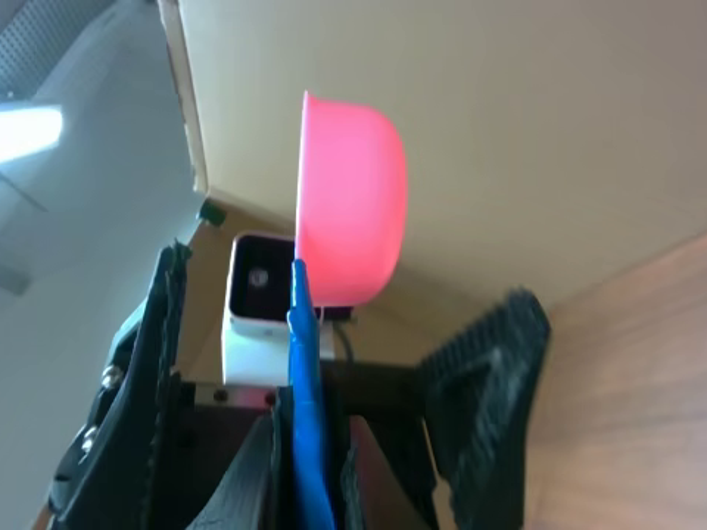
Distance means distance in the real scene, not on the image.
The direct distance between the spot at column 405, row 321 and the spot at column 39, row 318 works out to 185 centimetres.
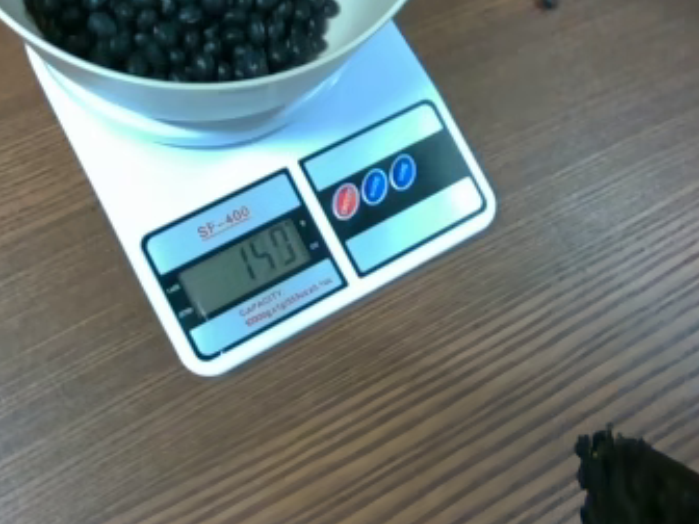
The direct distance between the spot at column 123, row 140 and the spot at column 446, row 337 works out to 16 centimetres.
